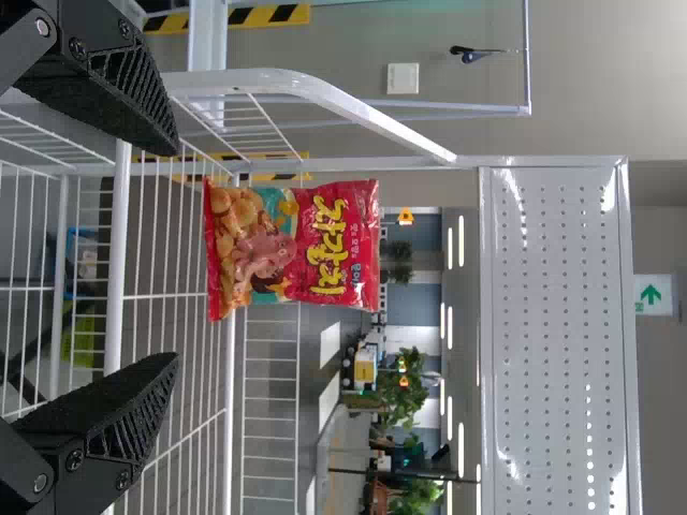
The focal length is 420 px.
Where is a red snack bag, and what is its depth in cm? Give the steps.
Position in the image: (280, 244)
Endpoints: (207, 249), (378, 249)
Size in the image = 378 − 207 = 171 px
Physical size ≈ 21.7 cm
Depth = focal length × physical size ÷ size in the image = 420 × 21.7 ÷ 171 = 53.3 cm
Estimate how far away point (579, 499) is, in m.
0.524
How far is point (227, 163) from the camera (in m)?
0.606
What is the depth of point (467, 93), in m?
1.574
